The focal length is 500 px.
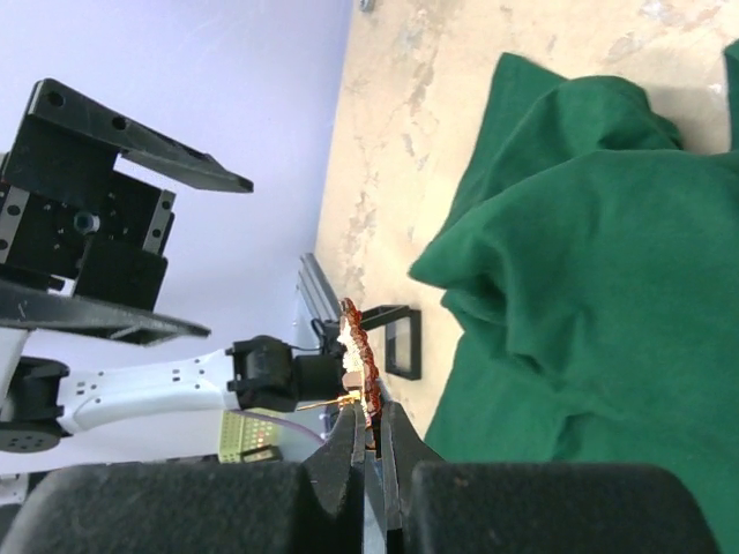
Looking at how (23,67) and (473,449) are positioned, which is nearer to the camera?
(473,449)

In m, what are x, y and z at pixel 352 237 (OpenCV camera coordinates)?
(-0.023, -0.054, 0.692)

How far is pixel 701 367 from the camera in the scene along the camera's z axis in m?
0.148

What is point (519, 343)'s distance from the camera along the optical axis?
19.4 cm

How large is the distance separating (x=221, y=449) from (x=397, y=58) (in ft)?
3.548

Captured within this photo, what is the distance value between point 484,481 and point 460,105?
1.445ft

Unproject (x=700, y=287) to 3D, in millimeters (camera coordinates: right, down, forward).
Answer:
(99, 3, 146)

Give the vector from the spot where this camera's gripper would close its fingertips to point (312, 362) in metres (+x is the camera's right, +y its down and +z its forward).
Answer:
(-0.077, 0.076, 0.520)

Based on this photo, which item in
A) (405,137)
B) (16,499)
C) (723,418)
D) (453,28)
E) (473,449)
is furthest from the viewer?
(16,499)

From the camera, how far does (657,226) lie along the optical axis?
15.2 centimetres

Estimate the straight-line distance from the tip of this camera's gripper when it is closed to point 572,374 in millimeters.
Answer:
83

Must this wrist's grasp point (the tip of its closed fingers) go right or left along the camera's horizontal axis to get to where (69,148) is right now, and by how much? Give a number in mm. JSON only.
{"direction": "left", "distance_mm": 174}

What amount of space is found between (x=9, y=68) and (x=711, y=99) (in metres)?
0.787

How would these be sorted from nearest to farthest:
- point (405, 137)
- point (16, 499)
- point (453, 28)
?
1. point (453, 28)
2. point (405, 137)
3. point (16, 499)

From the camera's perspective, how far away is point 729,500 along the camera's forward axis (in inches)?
8.21

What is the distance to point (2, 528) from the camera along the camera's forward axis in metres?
1.186

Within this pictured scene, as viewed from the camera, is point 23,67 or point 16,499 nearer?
point 23,67

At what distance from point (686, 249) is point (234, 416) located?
1270mm

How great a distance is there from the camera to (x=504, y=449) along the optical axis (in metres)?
0.360

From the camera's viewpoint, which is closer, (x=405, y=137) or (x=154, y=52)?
(x=405, y=137)

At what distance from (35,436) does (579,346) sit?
595 mm

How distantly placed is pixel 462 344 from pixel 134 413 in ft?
1.333

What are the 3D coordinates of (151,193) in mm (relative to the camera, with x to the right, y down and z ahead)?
(-142, -55, 331)

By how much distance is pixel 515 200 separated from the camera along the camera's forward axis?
0.583 ft

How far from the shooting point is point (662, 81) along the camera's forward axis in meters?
0.251

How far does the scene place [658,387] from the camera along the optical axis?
159mm

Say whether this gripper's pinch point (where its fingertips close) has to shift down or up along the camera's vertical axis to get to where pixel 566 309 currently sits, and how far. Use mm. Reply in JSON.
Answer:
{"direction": "up", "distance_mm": 26}
